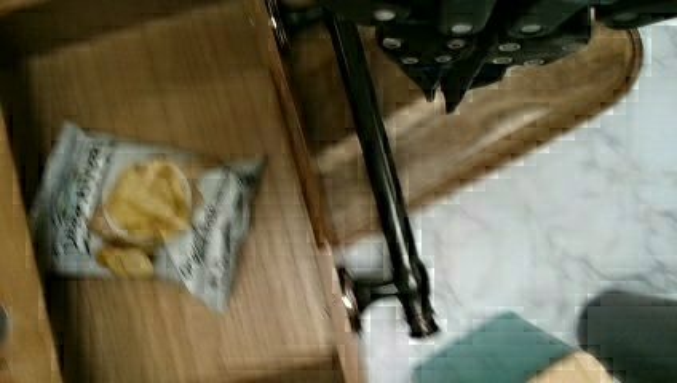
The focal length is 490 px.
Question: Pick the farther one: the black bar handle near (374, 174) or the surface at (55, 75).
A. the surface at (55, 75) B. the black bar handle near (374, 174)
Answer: A.

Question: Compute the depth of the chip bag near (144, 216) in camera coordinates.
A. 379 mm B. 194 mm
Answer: A.

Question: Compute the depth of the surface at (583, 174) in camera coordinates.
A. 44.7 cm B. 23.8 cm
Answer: A.

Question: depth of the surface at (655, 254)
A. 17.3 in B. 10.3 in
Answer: A.

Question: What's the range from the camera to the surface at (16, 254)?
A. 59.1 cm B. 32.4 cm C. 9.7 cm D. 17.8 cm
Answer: B.

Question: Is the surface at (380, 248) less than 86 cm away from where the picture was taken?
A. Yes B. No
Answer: A.

